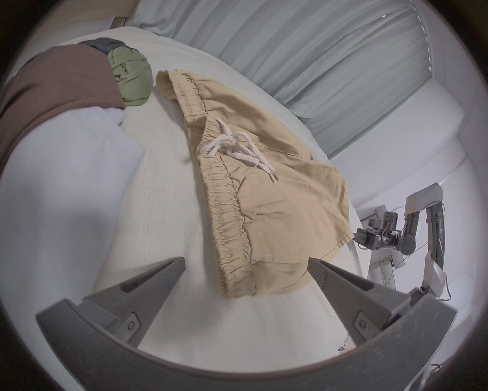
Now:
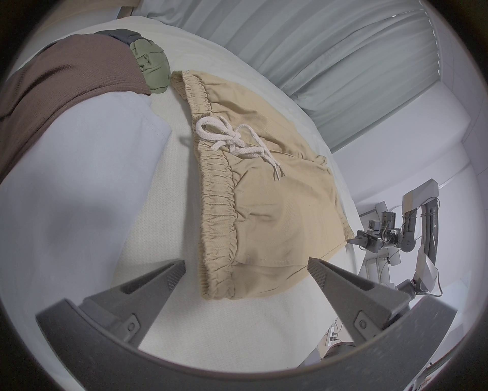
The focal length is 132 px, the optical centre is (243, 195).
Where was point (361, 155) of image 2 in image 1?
[358, 160]
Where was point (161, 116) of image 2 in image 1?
[135, 133]
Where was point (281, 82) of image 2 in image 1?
[275, 91]
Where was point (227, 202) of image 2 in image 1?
moved
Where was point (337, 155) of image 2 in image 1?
[334, 161]
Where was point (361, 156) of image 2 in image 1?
[358, 160]
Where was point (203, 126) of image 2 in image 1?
moved
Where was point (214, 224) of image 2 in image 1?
moved
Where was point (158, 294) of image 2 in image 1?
on the gripper
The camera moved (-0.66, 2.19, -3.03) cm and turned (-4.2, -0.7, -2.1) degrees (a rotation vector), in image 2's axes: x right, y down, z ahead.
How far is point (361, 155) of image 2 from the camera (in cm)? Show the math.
Match in image 1: (358, 160)
Lens distortion: too large to triangulate
Depth by eye ≈ 153.9 cm
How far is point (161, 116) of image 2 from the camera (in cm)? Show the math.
Match in image 1: (135, 133)
Lens distortion: too large to triangulate
Depth by eye ≈ 13.0 cm
